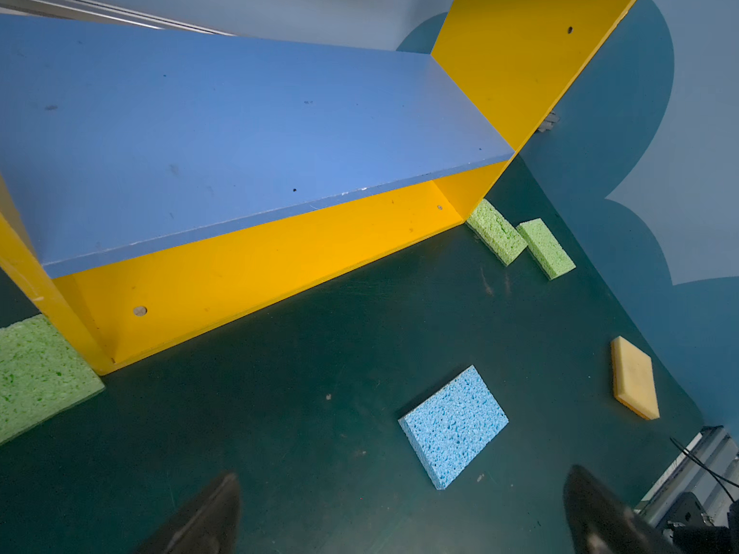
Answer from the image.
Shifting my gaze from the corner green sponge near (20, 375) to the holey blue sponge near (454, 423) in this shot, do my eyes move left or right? right
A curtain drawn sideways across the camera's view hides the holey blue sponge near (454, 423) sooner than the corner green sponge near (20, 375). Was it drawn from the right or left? right
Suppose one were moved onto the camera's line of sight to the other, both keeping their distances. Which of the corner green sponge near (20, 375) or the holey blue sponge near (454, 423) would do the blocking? the corner green sponge
